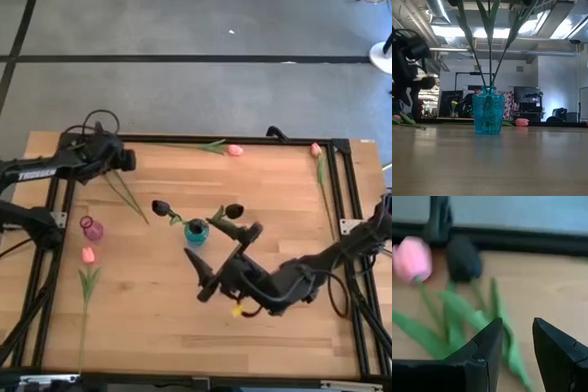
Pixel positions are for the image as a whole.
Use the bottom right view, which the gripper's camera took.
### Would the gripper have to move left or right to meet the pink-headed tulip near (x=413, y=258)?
left

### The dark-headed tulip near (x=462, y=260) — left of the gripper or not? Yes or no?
yes

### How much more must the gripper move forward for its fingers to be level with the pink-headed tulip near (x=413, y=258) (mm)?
about 89 mm

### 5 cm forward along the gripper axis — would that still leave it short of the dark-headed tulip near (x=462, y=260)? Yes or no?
yes

